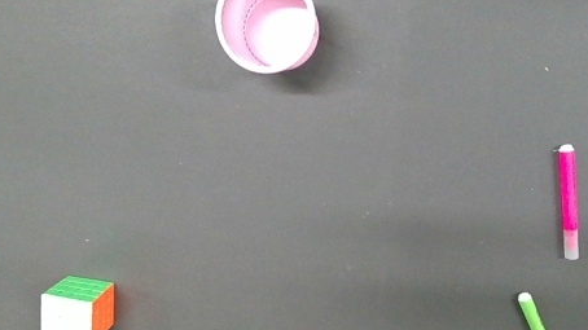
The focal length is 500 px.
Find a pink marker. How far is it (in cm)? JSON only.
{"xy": [566, 152], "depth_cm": 54.3}
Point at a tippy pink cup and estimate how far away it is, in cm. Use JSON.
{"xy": [267, 18], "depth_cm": 53.3}
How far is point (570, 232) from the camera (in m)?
0.567
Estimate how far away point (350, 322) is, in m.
0.623
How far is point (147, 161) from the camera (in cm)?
58.5
